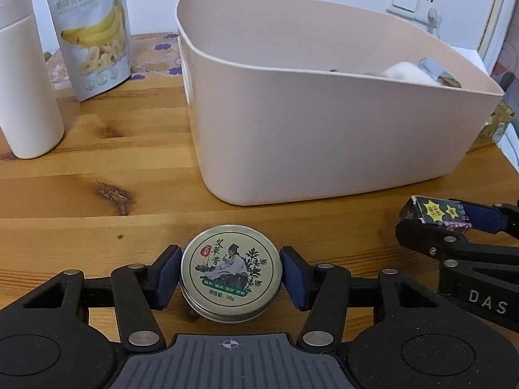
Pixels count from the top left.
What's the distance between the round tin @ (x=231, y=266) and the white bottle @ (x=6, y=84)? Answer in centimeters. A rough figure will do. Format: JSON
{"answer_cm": 23}

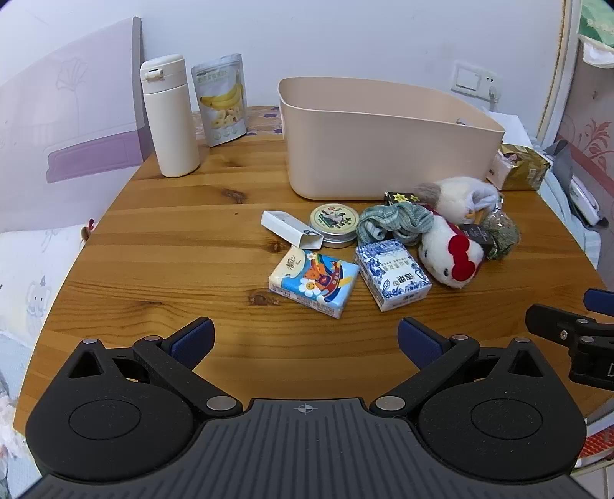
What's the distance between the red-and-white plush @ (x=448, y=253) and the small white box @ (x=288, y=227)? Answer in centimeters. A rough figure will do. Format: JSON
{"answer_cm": 15}

